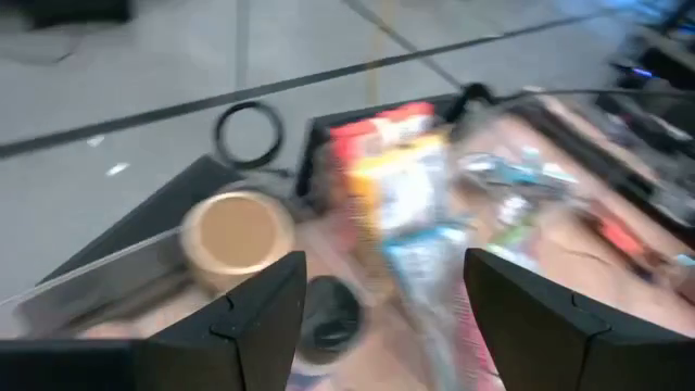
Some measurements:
Aligning the TCP with the brown-lidded jar near <230, 230> requires a shift to the left.
The remaining forward travel before the fingers are even with the brown-lidded jar near <230, 230> is 3.6 inches.
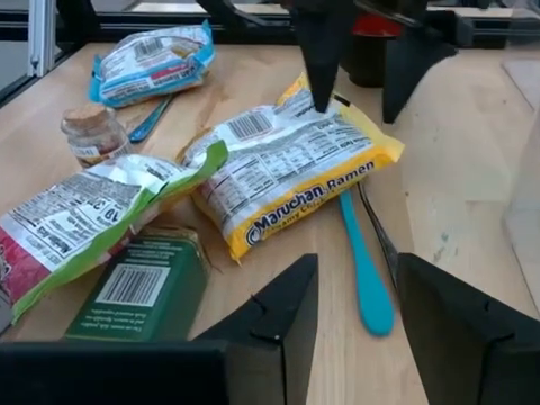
Aligning the TCP with the yellow Maruchan ramen packet near <298, 169> requires a shift to the left.
The remaining forward travel before the fingers are even with the yellow Maruchan ramen packet near <298, 169> is 5.6 inches.
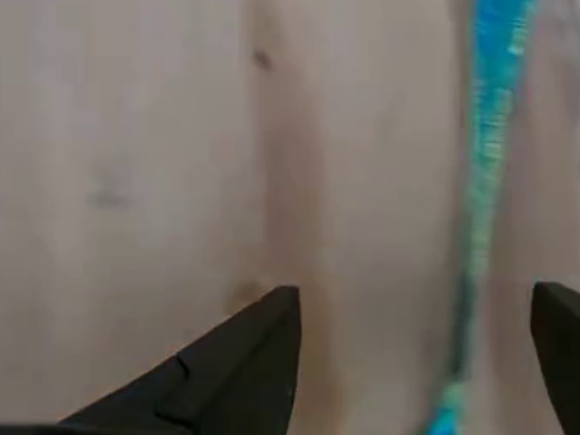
Aligning the TCP with the spoon near <483, 149> requires a shift to the right.
The remaining forward travel before the fingers are even with the spoon near <483, 149> is 1.1 inches.
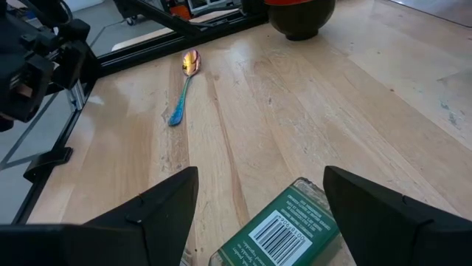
Aligning the TCP with the green packet near <290, 227> requires a shift to the right.
The remaining forward travel before the fingers are even with the green packet near <290, 227> is 0.6 inches.
